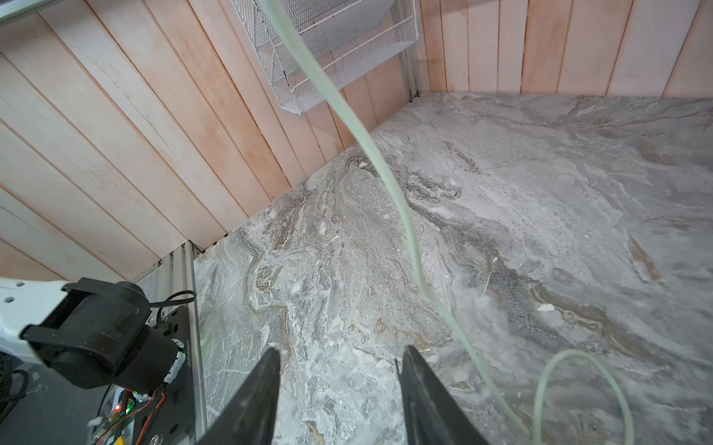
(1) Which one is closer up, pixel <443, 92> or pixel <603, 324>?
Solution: Pixel <603, 324>.
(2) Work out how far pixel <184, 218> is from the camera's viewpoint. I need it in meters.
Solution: 0.59 meters.
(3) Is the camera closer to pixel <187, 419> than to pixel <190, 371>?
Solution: Yep.
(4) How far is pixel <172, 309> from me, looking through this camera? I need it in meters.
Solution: 0.43 meters.
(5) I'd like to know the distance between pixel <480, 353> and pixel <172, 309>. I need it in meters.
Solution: 0.47 meters.
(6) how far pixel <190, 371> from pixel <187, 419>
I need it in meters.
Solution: 0.06 meters.
